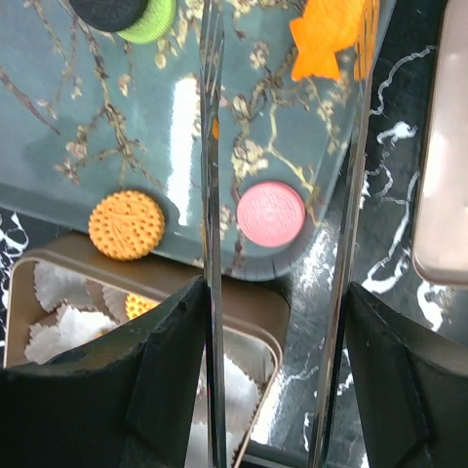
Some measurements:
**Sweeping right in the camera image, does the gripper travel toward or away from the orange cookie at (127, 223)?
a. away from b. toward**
a

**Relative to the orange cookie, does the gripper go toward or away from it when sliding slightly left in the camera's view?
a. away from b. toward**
b

